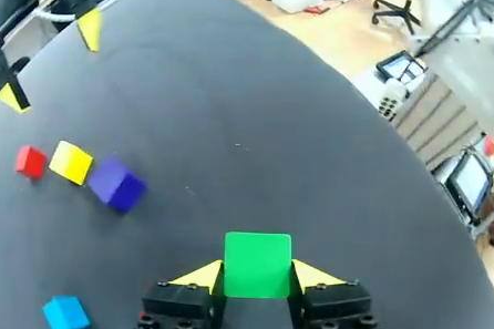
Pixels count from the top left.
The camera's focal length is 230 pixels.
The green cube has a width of 3.1 cm.
